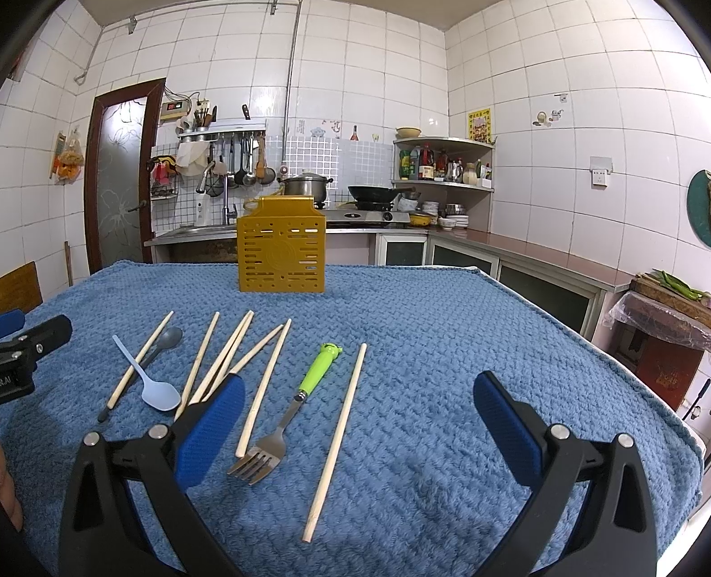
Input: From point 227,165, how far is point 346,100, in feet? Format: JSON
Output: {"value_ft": 3}
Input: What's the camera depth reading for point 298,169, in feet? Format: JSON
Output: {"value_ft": 6}
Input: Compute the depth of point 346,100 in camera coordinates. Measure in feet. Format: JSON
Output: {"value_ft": 6}
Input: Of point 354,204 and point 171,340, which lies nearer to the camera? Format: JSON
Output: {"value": "point 171,340"}
